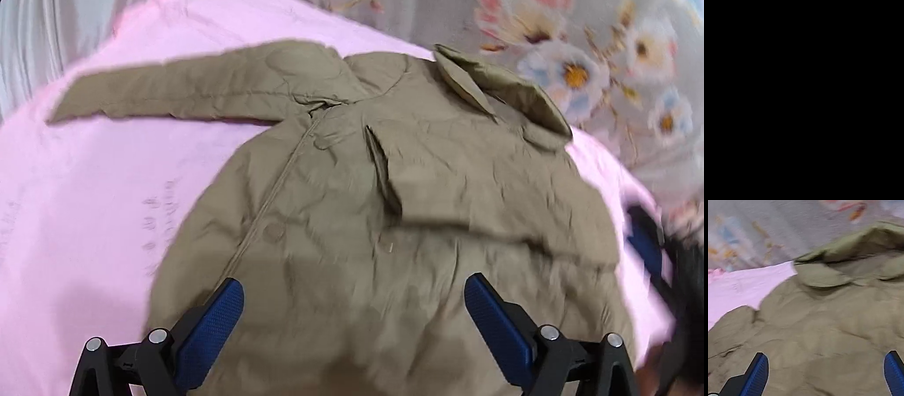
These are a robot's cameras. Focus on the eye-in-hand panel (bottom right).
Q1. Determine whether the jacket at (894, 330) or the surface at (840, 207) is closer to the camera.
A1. jacket at (894, 330)

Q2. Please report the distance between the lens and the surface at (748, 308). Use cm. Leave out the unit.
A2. 47.5

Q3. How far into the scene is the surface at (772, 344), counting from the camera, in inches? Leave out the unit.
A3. 13.5

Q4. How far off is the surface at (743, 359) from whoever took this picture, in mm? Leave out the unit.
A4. 346

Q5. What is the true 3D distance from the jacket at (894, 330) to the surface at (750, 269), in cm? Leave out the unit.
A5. 57.5

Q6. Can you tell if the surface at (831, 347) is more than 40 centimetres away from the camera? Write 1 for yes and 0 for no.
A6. 0

